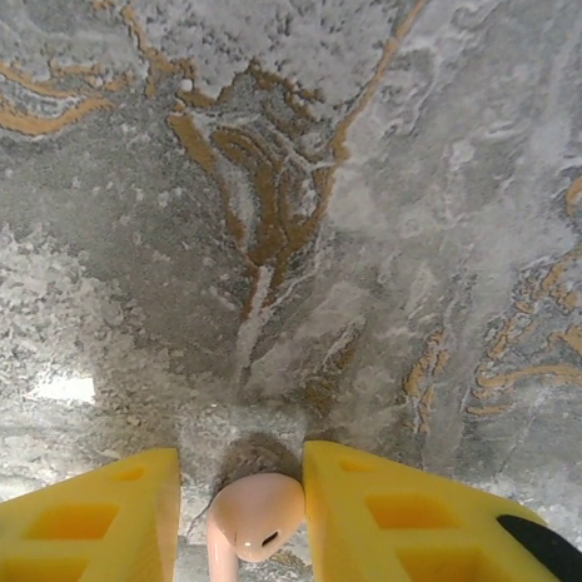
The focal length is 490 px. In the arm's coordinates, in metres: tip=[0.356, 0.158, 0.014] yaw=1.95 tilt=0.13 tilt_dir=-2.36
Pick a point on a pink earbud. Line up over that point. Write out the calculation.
Pink earbud: at (258, 512)
Going straight down, the gripper lands at: (240, 467)
Error right in the image ≈ 0.004 m
Error up in the image ≈ -0.005 m
Image right, in the arm's axes = (cos(yaw), sin(yaw)) = (cos(1.95), sin(1.95)) = (-0.370, 0.929)
Image up, in the arm's axes = (-sin(yaw), cos(yaw)) = (-0.929, -0.370)
Move = error right * image right + error up * image up = 0.004 * (-0.370, 0.929) + (-0.005) * (-0.929, -0.370) = (0.003, 0.006) m
Target = tip + move = (0.356, 0.158) + (0.003, 0.006) = (0.359, 0.164) m
Distance to move = sqrt(0.003^2 + 0.006^2) = 0.007 m
Lined up before the move (within 0.02 m)? 0.007 < 0.02, so yes
